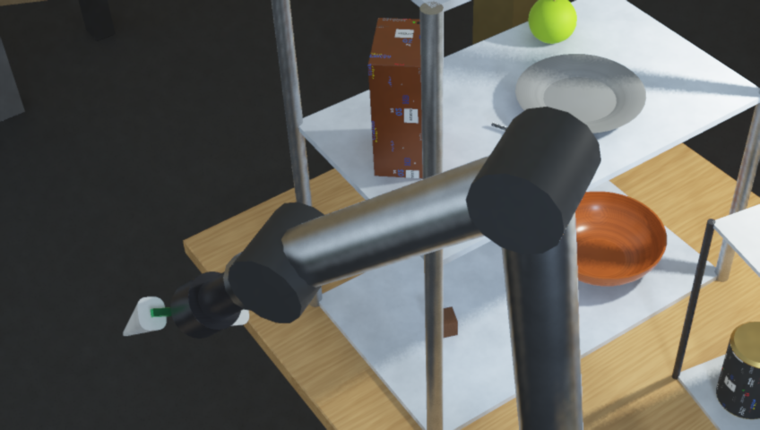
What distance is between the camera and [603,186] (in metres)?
1.726

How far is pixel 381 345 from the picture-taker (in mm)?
1517

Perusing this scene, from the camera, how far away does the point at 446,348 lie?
151.0cm

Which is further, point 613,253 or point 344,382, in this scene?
point 613,253

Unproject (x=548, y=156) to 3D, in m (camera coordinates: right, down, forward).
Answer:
(0.120, -0.042, 0.799)

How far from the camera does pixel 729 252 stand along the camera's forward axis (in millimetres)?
1545

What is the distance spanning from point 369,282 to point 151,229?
144.0 cm

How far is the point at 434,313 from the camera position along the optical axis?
1.221 m

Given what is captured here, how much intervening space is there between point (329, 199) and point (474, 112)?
43.7 cm

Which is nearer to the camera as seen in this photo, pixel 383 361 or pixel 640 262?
pixel 383 361

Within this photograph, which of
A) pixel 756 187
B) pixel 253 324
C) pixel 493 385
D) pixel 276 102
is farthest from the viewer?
pixel 276 102

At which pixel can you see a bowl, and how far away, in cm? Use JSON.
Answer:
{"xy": [617, 239], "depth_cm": 163.6}

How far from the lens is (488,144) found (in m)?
1.319

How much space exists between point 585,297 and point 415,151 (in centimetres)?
43.9

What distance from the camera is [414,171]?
1.273m

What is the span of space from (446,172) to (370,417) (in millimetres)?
645

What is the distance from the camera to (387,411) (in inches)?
57.05

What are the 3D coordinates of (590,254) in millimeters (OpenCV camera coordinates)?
(303, 57, 1618)
